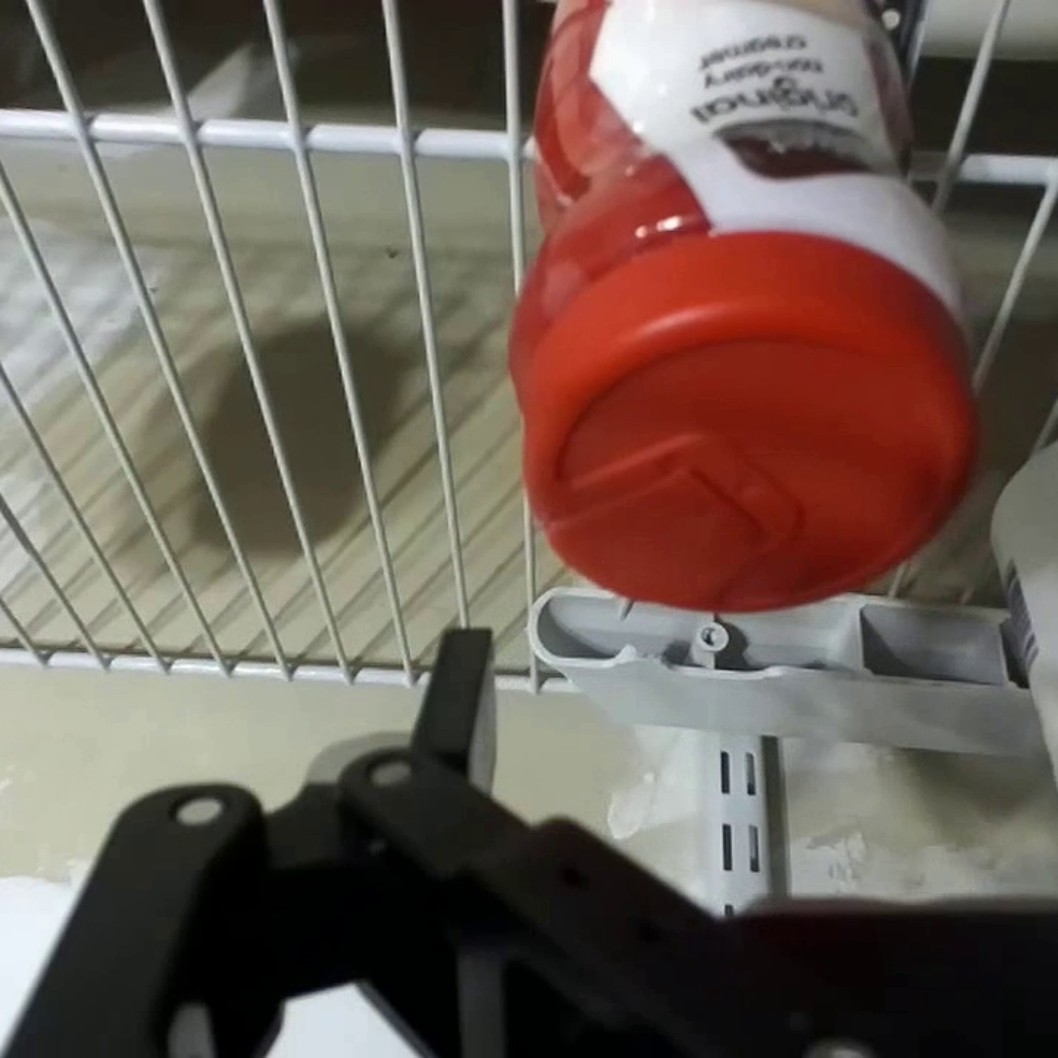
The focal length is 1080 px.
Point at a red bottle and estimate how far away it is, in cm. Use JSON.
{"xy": [738, 343], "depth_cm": 13.0}
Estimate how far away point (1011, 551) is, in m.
0.309
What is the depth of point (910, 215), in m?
0.143
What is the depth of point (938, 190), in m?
0.244
